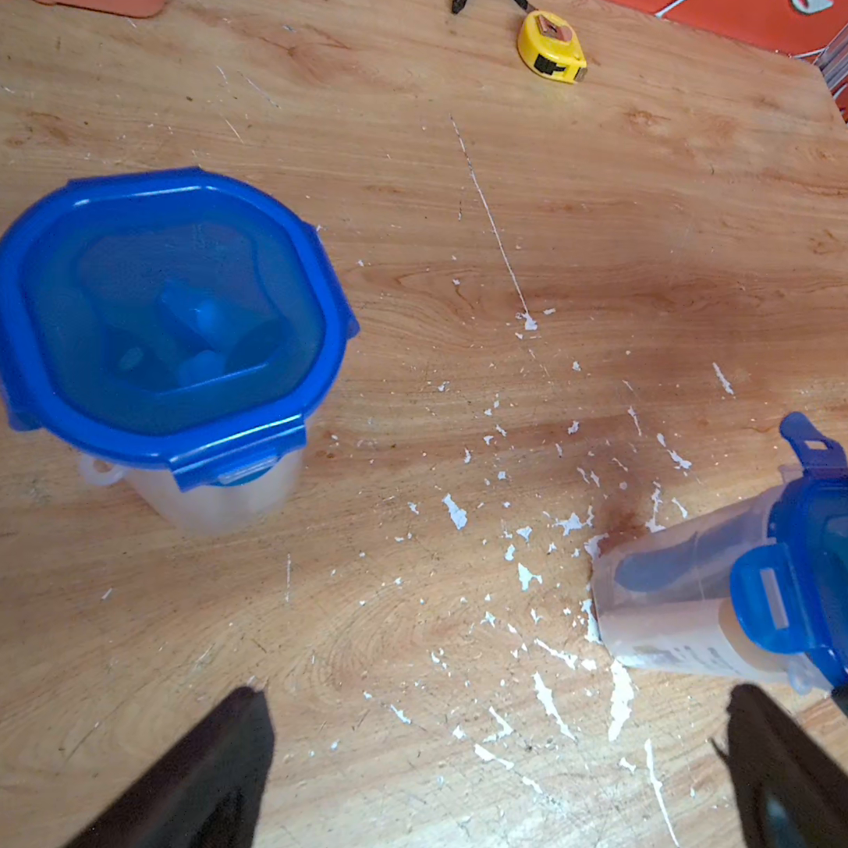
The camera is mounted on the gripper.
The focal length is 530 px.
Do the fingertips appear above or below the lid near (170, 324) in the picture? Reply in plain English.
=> The fingertips appear below the lid near (170, 324) in the picture.
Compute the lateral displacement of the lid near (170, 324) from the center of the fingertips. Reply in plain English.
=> Lining my fingers up with the lid near (170, 324) takes a sideways move of 8.8 cm left.
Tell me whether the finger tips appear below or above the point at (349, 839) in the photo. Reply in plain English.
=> The finger tips appear above the point at (349, 839) in the photo.
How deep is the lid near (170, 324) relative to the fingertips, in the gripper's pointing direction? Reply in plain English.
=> To be level with the lid near (170, 324), the gripper must still advance 7.3 cm.
